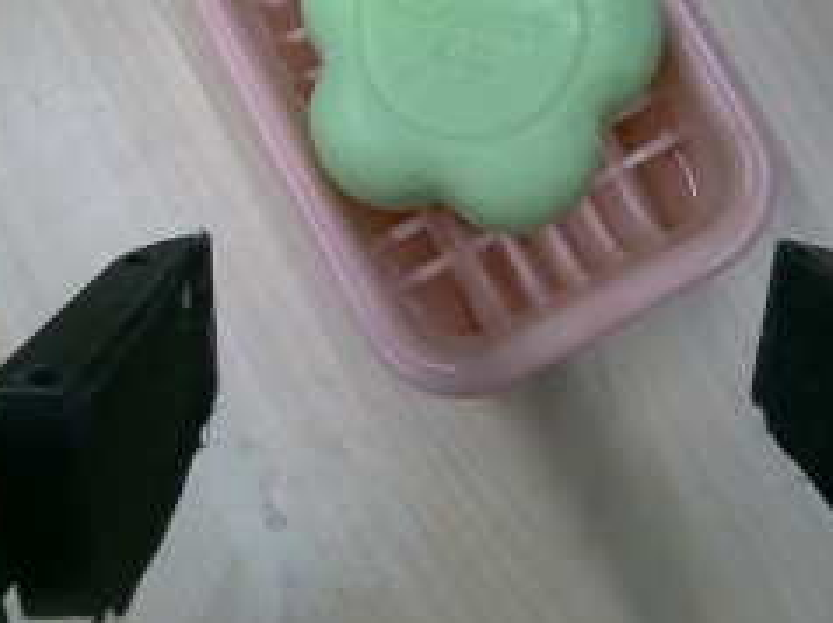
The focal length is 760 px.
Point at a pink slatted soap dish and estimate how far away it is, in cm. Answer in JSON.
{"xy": [481, 302], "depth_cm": 14.8}
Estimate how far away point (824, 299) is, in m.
0.084
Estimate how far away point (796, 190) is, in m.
0.168
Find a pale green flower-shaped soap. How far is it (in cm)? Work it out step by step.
Position in the image: (488, 26)
Opposite edges: (316, 47), (659, 47)
Size in pixels = 659 - 316 = 343 px
Physical size ≈ 5.8 cm
Distance from the camera = focal length · physical size / size in pixels = 760 · 5.8 / 343 = 12.9 cm
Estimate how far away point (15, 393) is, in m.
0.064
